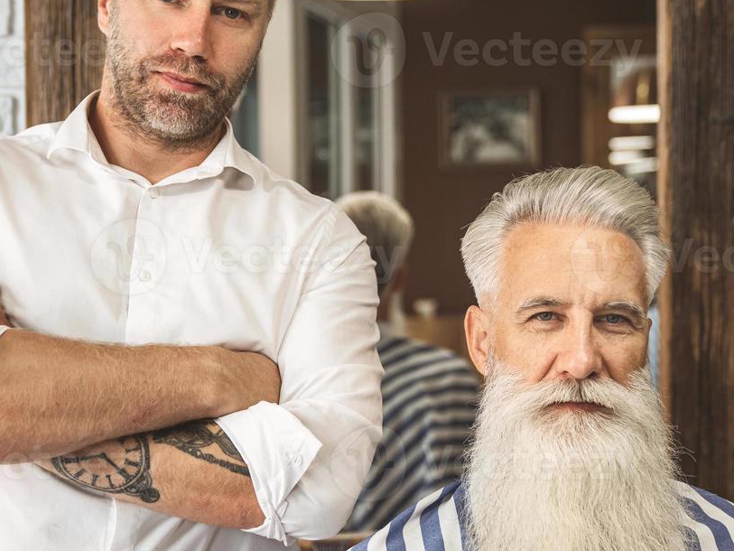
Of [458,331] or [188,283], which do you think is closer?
[188,283]

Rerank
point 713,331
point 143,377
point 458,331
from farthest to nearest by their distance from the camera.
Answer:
point 458,331, point 713,331, point 143,377

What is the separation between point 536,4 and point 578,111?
0.70m

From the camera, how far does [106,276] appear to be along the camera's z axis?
1.61 meters

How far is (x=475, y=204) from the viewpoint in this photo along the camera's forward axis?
708 cm

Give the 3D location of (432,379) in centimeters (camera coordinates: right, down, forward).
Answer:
(17, 26, 289)

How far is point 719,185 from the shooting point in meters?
2.20

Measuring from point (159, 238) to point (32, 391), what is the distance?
12.4 inches

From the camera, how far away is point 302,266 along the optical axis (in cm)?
165

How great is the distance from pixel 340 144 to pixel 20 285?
15.2ft

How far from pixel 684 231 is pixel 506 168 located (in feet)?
16.0

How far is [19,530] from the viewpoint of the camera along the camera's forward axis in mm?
1531

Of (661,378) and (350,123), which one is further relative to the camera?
(350,123)

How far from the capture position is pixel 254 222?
1.68 meters

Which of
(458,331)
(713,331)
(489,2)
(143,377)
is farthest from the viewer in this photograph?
(489,2)

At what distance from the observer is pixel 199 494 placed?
1467 mm

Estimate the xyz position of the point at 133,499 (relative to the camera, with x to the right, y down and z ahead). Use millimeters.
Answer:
(-296, 283, 1478)

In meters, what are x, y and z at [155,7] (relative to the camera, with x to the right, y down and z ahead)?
(-0.29, -0.36, 1.59)

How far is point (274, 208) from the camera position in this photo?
5.60ft

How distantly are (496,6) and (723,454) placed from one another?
204 inches

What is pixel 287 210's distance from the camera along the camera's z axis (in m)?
1.70

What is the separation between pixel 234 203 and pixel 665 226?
94cm
